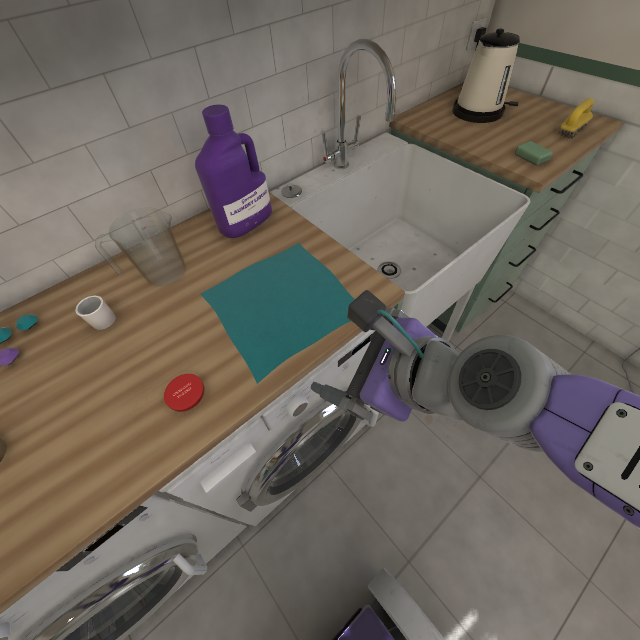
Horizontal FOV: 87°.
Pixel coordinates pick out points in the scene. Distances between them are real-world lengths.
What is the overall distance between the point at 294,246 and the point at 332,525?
1.06m

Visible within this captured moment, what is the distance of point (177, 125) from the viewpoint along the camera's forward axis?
2.608 feet

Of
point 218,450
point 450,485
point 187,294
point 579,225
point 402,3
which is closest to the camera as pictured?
point 218,450

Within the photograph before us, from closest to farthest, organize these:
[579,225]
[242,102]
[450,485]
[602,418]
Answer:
[602,418]
[242,102]
[450,485]
[579,225]

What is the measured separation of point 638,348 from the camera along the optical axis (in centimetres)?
153.1

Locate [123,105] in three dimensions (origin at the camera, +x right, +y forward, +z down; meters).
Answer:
(-0.414, 0.705, -0.452)

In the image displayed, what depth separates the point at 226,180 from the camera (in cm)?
76.7

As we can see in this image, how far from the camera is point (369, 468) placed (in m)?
1.38

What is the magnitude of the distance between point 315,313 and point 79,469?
0.51 metres

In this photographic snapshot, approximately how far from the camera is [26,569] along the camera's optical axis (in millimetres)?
492

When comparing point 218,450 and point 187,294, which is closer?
point 218,450

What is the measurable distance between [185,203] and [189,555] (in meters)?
0.93

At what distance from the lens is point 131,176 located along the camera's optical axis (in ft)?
2.62

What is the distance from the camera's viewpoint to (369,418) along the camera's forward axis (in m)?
0.35

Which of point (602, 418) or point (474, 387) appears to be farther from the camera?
point (474, 387)

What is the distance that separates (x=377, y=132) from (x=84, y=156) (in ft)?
3.17

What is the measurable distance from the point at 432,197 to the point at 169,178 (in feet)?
2.99

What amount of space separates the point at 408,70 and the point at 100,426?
1.40 metres

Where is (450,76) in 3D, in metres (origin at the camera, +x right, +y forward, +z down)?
(0.519, 1.329, -0.969)

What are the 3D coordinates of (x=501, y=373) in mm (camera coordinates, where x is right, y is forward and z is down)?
(117, 216, 35)

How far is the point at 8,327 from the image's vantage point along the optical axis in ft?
2.45

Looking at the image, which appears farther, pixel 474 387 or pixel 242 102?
pixel 242 102

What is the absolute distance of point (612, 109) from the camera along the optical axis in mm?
1155
